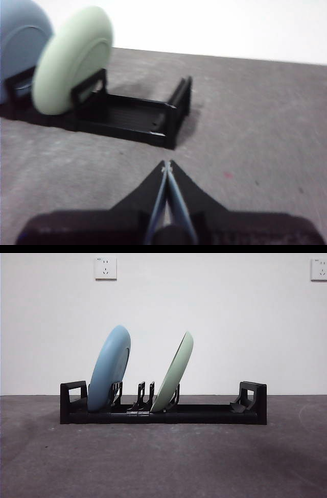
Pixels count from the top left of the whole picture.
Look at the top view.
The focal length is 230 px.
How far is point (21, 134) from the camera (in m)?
0.388
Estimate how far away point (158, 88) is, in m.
0.546
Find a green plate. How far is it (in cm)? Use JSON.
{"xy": [72, 58], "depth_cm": 32.2}
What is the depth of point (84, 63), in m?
0.364
